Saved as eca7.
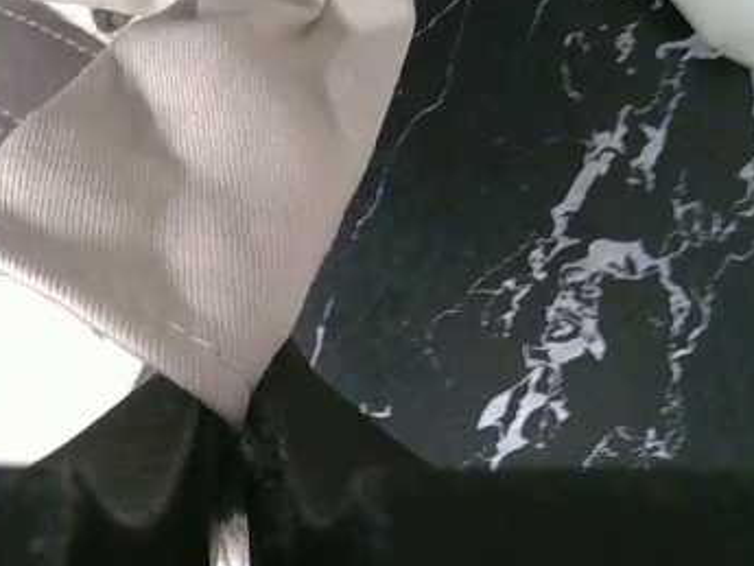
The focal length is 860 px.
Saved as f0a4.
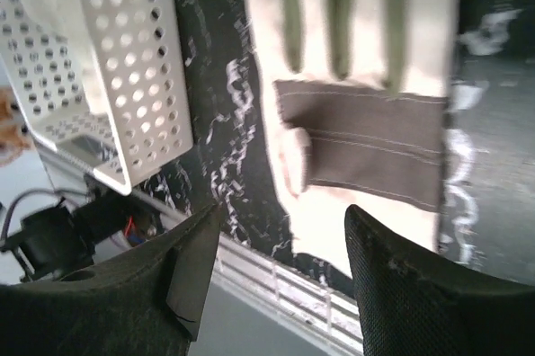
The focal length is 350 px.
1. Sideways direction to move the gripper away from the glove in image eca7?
right
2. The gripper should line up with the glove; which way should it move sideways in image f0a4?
right
